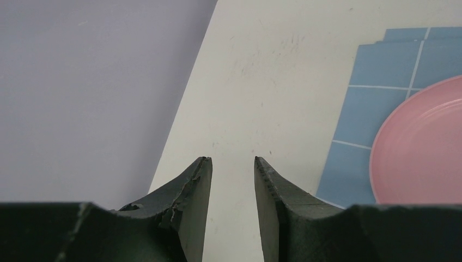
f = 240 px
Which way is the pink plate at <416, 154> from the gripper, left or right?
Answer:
Right, that's it.
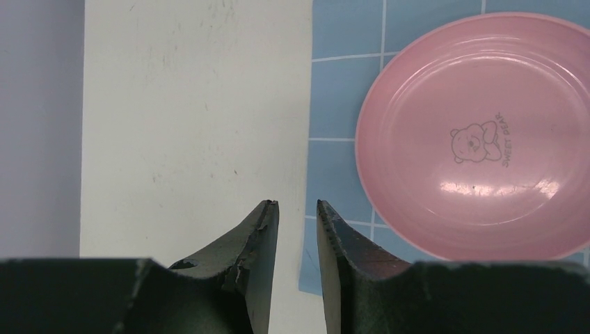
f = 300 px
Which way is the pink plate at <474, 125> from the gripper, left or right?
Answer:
Right, that's it.
